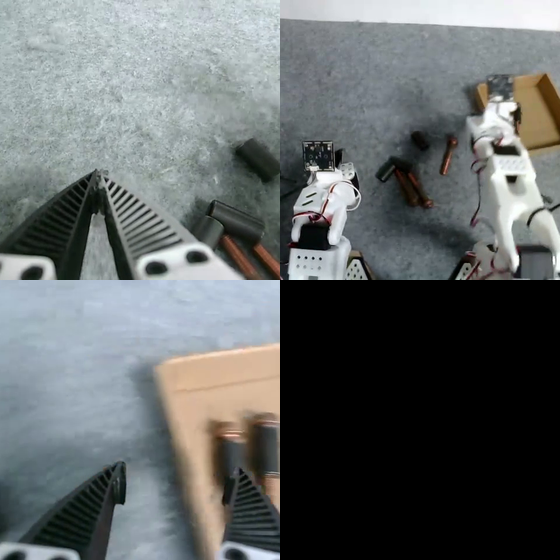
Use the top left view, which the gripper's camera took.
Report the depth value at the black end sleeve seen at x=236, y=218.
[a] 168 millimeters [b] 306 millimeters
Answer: [a] 168 millimeters
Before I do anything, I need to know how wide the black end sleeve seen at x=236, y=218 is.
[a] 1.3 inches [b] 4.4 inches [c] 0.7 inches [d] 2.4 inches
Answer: [c] 0.7 inches
